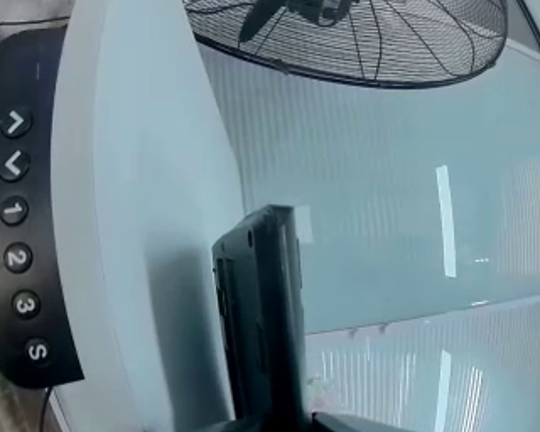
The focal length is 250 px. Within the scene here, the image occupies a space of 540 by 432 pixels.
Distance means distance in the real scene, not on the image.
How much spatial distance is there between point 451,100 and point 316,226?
0.66 meters

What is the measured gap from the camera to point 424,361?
62.2 centimetres

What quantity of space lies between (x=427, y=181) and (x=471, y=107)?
0.38 meters

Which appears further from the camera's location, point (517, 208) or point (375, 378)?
point (517, 208)

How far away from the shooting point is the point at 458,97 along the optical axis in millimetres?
761

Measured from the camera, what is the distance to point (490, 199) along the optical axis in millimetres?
709

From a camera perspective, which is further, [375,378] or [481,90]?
[481,90]

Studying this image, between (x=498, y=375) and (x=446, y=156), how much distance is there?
83.8cm

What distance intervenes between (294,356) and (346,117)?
76.6cm

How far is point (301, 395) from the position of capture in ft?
0.26

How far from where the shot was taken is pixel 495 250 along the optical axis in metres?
0.68

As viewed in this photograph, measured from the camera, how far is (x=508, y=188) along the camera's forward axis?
71.8 centimetres

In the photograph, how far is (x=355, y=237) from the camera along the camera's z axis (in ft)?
2.23

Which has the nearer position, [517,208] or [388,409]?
[388,409]

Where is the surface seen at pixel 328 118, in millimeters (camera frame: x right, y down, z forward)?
(162, -283, 732)

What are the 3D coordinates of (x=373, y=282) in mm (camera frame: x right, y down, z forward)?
(293, 178, 660)

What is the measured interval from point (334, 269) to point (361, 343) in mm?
234

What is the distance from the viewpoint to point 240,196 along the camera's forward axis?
65.4 centimetres

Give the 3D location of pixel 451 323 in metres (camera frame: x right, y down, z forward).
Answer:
(0.583, 0.312, 0.643)

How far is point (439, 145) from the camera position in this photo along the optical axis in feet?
2.39

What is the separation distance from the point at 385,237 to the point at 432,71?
0.44 m
